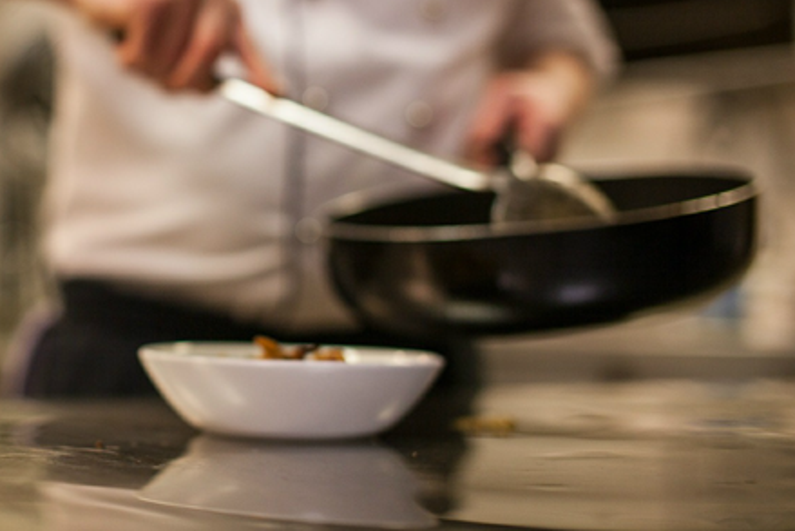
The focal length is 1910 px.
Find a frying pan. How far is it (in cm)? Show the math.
Position in the image: (542, 256)
Edge pixels: (332, 278), (756, 234)
Span in the image = sqrt((756 - 332)^2 + (278 - 234)^2) = 426 px
Actual span: about 23.9 cm
Depth = focal length * actual span / span in the image = 1910 * 23.9 / 426 = 107.2 cm
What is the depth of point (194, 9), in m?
1.093
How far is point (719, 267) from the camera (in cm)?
105.5
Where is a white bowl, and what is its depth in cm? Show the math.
Position in the image: (288, 390)
Edge pixels: (151, 379), (426, 390)
Span in the image = sqrt((426 - 151)^2 + (390 - 379)^2) = 275 px
Actual span: about 14.0 cm
Depth = focal length * actual span / span in the image = 1910 * 14.0 / 275 = 97.2 cm
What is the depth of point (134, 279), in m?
1.407
